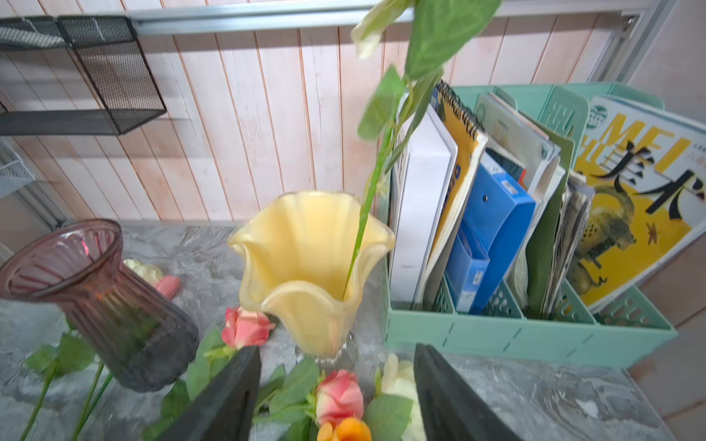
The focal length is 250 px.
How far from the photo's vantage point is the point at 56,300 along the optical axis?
228 millimetres

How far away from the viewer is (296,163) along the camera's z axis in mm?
546

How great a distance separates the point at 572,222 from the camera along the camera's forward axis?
264mm

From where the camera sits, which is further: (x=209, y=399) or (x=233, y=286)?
(x=233, y=286)

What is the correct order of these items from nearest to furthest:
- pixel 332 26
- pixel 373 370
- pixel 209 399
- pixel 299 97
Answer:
pixel 209 399 → pixel 373 370 → pixel 332 26 → pixel 299 97

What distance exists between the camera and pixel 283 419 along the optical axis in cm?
30.7

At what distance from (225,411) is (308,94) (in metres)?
0.477

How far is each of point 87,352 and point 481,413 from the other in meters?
0.567

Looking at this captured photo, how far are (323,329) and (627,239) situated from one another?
39.5 centimetres

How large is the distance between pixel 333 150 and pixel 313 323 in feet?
1.215

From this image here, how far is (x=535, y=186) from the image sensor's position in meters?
0.267

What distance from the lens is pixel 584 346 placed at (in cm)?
31.1

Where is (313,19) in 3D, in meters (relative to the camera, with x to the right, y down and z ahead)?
(-0.038, -0.279, 0.373)

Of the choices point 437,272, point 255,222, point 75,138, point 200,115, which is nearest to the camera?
point 255,222

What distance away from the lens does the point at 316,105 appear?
47.3 cm

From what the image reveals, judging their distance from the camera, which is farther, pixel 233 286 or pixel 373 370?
pixel 233 286

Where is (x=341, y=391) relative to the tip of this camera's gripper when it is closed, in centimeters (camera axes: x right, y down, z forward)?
(0.2, 14.3, 19.8)

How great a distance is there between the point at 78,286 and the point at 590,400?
595 millimetres

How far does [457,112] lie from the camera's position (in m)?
0.278

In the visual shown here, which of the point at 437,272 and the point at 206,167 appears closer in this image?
the point at 437,272

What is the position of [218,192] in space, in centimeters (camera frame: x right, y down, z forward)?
(-29.6, -5.8, 60.8)

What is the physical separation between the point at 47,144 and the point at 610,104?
3.540 feet

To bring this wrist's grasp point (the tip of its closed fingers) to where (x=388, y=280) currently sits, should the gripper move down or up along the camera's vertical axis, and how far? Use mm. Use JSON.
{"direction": "down", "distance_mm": 35}

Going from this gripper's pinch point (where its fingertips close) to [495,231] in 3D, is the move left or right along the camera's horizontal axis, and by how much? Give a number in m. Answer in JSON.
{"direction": "right", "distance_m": 0.170}

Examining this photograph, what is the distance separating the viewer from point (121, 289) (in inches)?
10.63

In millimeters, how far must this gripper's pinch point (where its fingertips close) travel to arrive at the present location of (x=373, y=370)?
310

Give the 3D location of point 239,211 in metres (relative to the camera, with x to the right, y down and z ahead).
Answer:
(-0.255, -0.015, 0.635)
